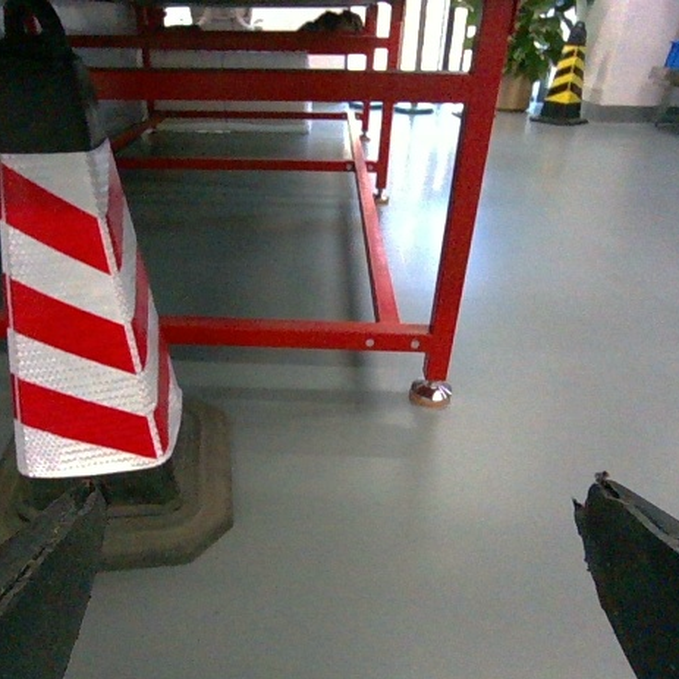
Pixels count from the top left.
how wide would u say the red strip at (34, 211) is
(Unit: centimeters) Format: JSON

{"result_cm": 5.2}

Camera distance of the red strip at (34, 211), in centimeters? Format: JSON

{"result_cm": 65.0}

